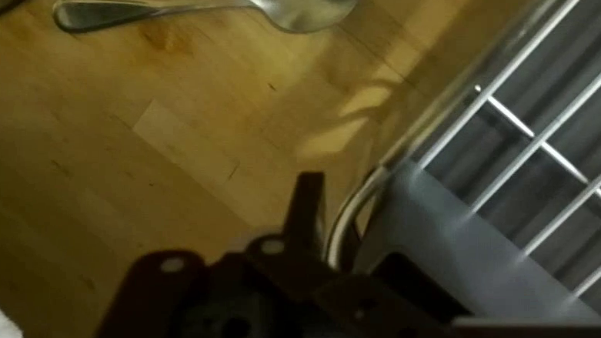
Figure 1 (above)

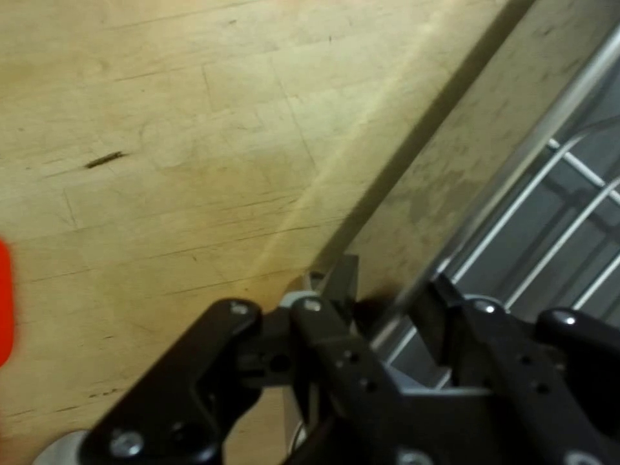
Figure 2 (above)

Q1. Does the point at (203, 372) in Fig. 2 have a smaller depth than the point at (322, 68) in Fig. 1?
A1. Yes

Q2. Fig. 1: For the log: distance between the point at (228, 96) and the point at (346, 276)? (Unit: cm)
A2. 21.6

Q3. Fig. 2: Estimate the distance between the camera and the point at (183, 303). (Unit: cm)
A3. 26.8

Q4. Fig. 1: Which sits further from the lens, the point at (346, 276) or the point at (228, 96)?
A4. point at (228, 96)

